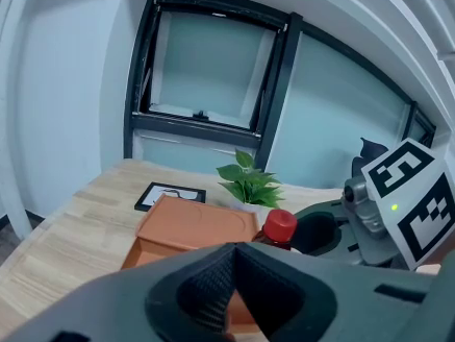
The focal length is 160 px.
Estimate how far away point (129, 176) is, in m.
0.557
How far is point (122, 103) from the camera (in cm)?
79.6
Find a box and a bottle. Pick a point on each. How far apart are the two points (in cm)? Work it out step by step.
Box: pixel (191, 224), depth ≈ 31.7 cm
Bottle: pixel (277, 226), depth ≈ 14.2 cm
Difference in the image plane ≈ 14.5 cm
Depth difference = 31.7 - 14.2 = 17.5 cm
Distance = √(difference in the image plane² + depth difference²) = √(14.5² + 17.5²) = 22.7 cm
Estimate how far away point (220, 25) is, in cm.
86.7
